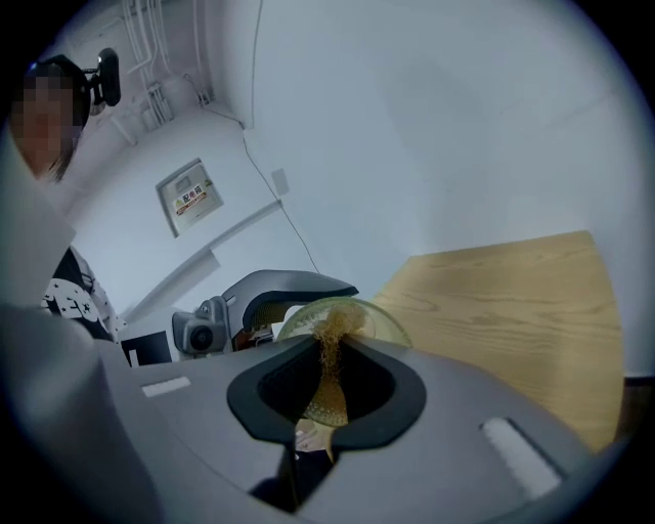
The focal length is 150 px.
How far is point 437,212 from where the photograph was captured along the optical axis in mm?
422

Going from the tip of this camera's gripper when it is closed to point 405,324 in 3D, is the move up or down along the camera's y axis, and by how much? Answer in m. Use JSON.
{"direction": "down", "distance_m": 0.109}

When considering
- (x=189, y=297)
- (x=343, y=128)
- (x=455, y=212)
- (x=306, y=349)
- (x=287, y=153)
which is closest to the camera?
(x=306, y=349)

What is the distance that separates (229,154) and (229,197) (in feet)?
1.368

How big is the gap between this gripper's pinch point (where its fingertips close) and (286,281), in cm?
4.3

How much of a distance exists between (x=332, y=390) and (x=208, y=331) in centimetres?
10.0

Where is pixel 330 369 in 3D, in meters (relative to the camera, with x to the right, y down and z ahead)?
(0.001, 0.080, 0.096)

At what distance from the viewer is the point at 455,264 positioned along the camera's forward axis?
15.08 inches

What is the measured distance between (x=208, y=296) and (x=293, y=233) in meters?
0.870

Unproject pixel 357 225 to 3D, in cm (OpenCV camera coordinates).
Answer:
(15.0, -16.5, 77.5)

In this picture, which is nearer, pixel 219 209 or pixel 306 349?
pixel 306 349

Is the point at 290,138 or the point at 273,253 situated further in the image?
the point at 273,253

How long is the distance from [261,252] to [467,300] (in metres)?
1.200

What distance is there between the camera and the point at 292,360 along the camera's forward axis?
2.75 inches

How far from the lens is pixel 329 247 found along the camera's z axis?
117.9 centimetres

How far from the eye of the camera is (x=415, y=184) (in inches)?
16.86

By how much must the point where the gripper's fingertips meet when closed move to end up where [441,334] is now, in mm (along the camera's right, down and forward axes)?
(232, 99, 142)

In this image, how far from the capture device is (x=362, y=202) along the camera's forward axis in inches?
25.84

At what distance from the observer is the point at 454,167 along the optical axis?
11.95 inches

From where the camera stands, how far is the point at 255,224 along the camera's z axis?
112.5 centimetres

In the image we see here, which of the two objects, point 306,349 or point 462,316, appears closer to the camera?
point 306,349

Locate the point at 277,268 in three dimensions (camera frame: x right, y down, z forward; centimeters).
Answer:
(-39.2, 8.4, 116.7)

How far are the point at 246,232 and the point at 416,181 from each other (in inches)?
44.76

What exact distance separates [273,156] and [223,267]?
92.5cm

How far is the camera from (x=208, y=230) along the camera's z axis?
3.258ft

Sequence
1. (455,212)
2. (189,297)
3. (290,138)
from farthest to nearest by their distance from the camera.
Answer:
(189,297) > (290,138) > (455,212)

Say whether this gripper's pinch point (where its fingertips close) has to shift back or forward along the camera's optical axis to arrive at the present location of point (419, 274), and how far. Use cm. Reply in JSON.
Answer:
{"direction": "forward", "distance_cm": 36.2}
